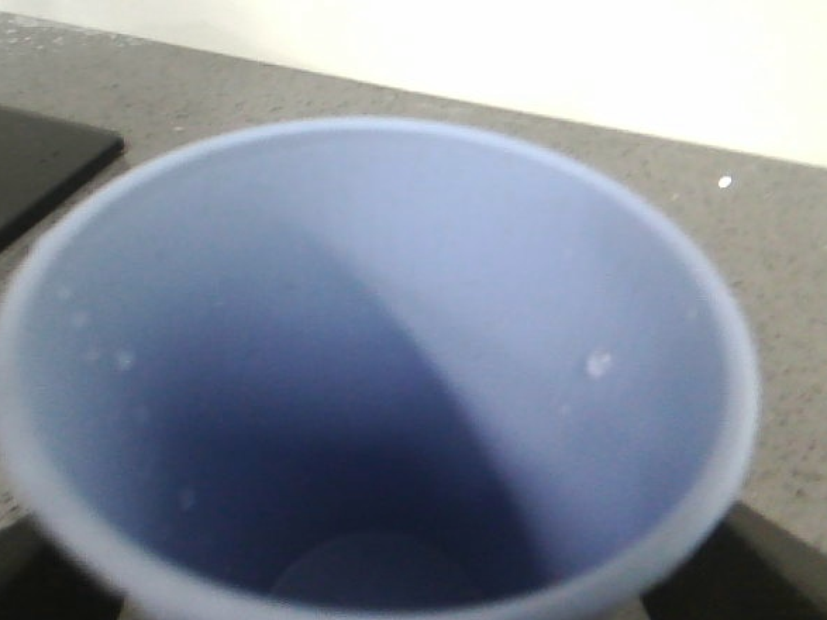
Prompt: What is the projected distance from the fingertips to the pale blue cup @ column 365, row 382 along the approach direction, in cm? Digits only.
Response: 2.4

